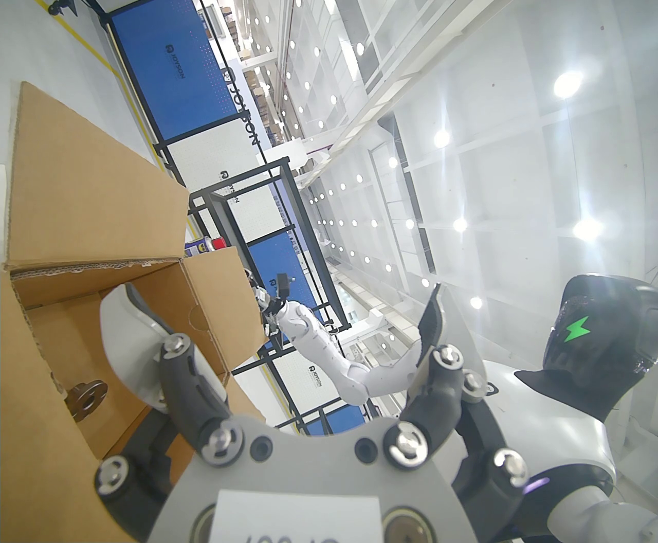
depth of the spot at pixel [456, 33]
3.6 meters
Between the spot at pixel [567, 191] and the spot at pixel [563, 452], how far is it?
5.0 meters
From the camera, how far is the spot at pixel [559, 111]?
3.1 meters
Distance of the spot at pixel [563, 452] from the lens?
0.3 meters
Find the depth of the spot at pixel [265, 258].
3.1 meters
